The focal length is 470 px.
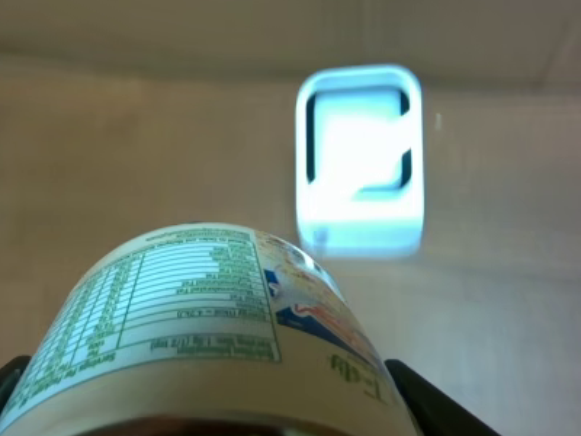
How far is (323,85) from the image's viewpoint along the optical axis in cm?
35.1

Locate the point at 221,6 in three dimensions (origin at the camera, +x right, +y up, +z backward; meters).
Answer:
(-0.061, 0.186, -0.407)

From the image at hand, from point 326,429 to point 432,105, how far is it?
413 mm

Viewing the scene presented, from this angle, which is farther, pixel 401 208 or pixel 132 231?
pixel 132 231

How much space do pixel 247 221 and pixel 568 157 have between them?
0.26 meters

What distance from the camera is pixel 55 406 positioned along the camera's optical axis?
0.06 metres

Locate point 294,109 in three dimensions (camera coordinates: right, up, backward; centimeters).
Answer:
(0.2, 10.3, -45.4)

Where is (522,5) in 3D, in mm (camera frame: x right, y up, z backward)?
(161, 150, -355)

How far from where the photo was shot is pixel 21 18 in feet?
1.55

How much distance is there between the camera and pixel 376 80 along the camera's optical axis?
1.132 ft

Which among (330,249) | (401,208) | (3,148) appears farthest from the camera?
(3,148)

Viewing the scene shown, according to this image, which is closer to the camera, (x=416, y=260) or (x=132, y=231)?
(x=416, y=260)

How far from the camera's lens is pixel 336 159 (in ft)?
1.13

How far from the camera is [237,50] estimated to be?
1.503 feet

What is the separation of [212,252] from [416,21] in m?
0.35

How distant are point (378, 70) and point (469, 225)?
0.14 meters

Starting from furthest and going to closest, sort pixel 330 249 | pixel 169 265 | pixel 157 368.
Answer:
pixel 330 249, pixel 169 265, pixel 157 368

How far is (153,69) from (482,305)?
15.47 inches

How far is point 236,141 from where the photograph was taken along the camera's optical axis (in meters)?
0.45

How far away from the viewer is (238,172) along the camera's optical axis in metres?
0.44

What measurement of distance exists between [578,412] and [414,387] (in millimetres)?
315

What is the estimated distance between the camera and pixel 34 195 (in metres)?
0.47

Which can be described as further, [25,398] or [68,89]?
[68,89]
